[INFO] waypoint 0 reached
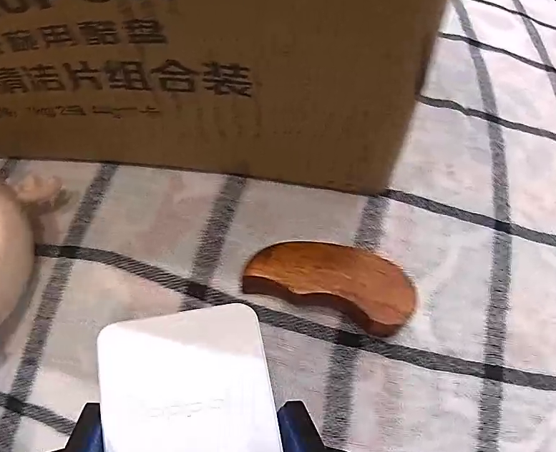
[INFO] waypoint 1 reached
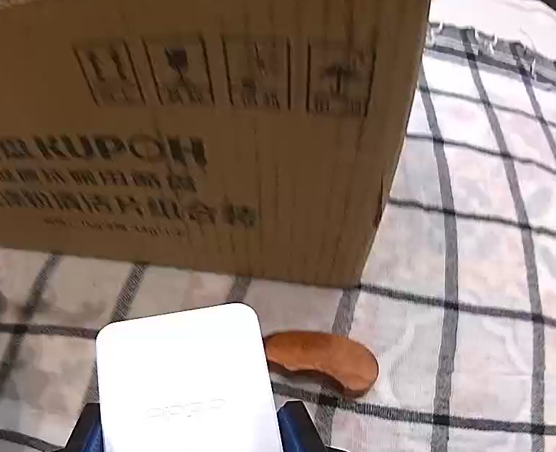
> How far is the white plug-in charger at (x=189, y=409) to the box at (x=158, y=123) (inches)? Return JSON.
{"value_in": 3.4}
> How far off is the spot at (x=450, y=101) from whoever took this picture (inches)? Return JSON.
{"value_in": 12.2}
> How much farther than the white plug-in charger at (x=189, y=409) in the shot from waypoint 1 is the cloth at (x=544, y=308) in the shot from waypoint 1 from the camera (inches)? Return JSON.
{"value_in": 4.2}
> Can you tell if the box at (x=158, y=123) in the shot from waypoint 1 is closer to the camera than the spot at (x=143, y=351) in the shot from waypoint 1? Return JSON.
{"value": false}
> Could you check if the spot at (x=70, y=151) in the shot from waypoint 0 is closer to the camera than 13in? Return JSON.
{"value": true}
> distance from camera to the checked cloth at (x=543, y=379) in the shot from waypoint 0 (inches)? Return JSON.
{"value_in": 5.1}
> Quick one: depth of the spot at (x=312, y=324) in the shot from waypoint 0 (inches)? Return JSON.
{"value_in": 5.4}
